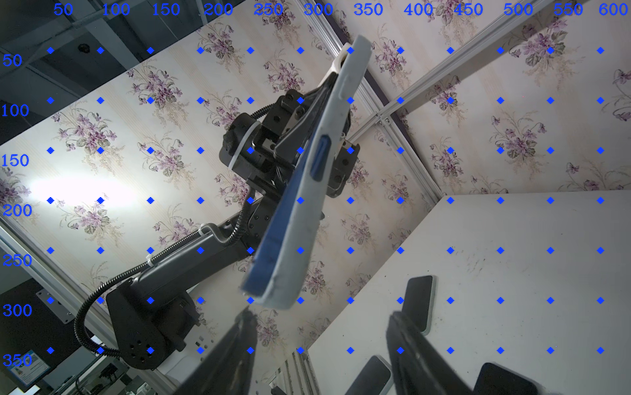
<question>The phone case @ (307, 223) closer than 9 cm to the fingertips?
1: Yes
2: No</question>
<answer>1</answer>
